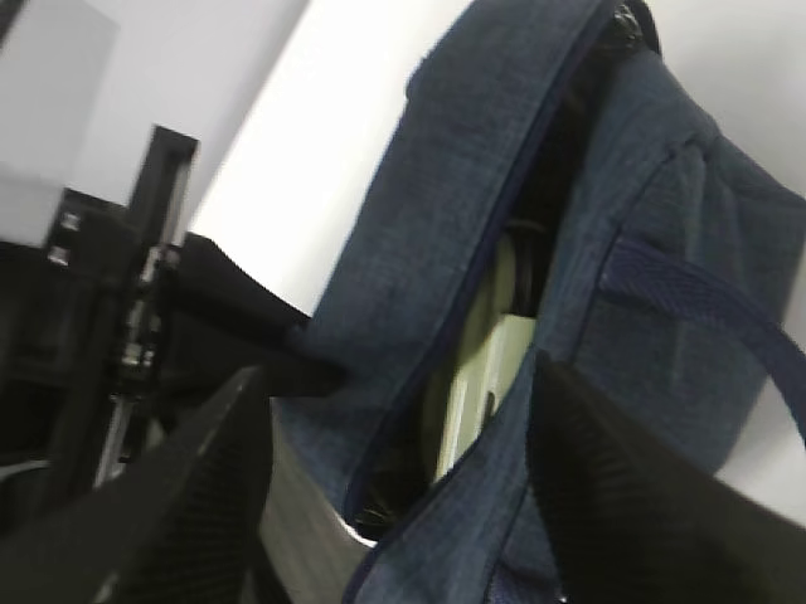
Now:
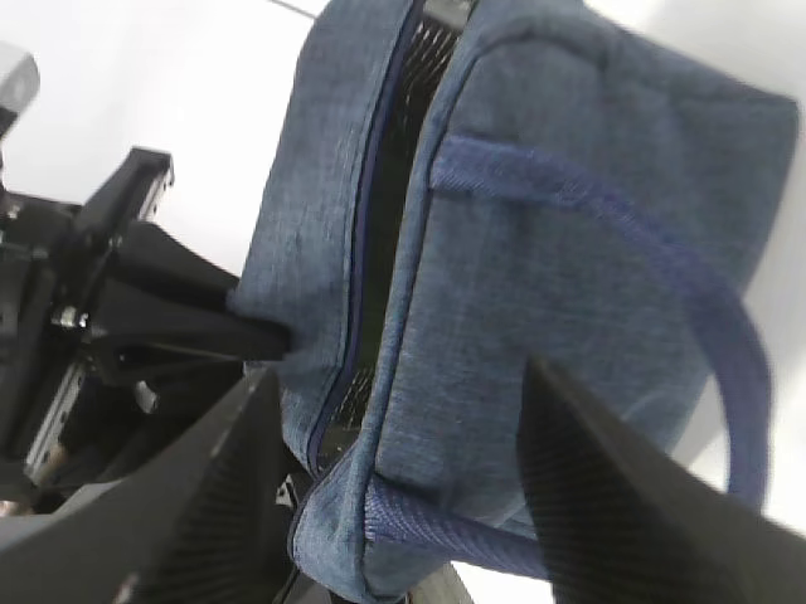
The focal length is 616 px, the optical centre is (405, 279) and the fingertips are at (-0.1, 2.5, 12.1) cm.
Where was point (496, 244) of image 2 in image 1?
[651, 355]
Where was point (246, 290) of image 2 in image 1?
[319, 332]
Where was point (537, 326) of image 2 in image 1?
[662, 429]
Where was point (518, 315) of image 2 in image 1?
[654, 421]
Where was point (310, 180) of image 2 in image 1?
[419, 232]
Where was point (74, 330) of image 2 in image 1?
[137, 369]
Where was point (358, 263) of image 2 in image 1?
[451, 323]
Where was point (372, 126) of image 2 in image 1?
[502, 191]
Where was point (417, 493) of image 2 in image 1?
[537, 585]
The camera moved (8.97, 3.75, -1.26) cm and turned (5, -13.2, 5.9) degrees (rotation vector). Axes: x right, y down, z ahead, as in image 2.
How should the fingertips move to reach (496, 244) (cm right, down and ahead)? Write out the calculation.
Match in image 1: (651, 355)
Lens distortion: small
With the camera's turn undone = (651, 355) rotated by (-5, 13.2, -5.9) degrees = (852, 387)
Disparity in x = 852 - 496 = 356 px
Pixels from centre = 852 - 405 = 447 px
Depth = (focal length * move right - pixels from centre * move ahead) / disparity = (616 * 8.97 - 447 * (-1.26)) / 356 = (5525.52 - (-563.22)) / 356 = 6088.74 / 356 = 17.1 cm
Right of the camera = (x - centre x) * depth / focal length = (496 - 405) * 17.1 / 616 = 2.5 cm
Down from the camera = (y - centre y) * depth / focal length = (244 - 279) * 17.1 / 616 = -1.0 cm
Offset = (right, down, depth) - fingertips = (2.5, -1.0, 17.1) - (-0.1, 2.5, 12.1) = (2.6, -3.5, 5.0) cm
Between the fingers? no
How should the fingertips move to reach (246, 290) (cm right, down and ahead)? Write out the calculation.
Match in image 1: (319, 332)
Lens distortion: small
With the camera's turn undone = (319, 332) rotated by (-5, 13.2, -5.9) degrees = (470, 388)
Disparity in x = 470 - 246 = 224 px
Pixels from centre = 470 - 405 = 65 px
Depth = (focal length * move right - pixels from centre * move ahead) / disparity = (616 * 8.97 - 65 * (-1.26)) / 224 = (5525.52 - (-81.9)) / 224 = 5607.42 / 224 = 25.0 cm
Right of the camera = (x - centre x) * depth / focal length = (246 - 405) * 25.0 / 616 = -6.5 cm
Down from the camera = (y - centre y) * depth / focal length = (290 - 279) * 25.0 / 616 = 0.4 cm
Offset = (right, down, depth) - fingertips = (-6.5, 0.4, 25.0) - (-0.1, 2.5, 12.1) = (-6.4, -2.1, 12.9) cm
Between the fingers? no
